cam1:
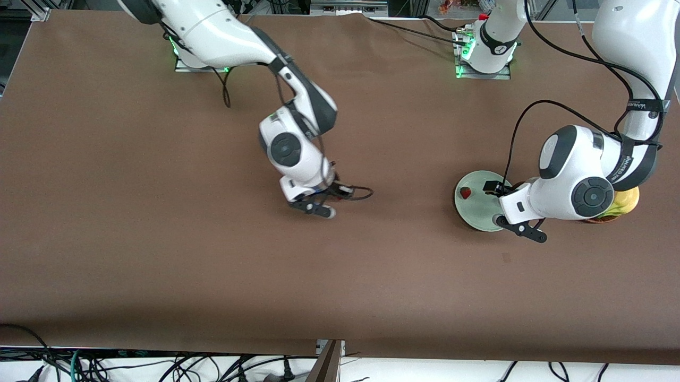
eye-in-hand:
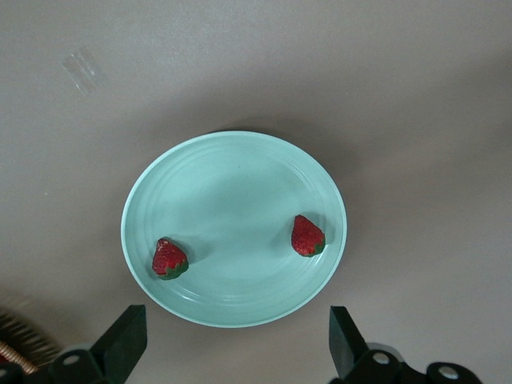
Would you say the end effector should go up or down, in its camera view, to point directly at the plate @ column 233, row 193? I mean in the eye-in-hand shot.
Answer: up
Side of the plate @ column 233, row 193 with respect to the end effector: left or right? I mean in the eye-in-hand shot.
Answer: left
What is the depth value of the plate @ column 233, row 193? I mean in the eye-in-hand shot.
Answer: 28.0 centimetres
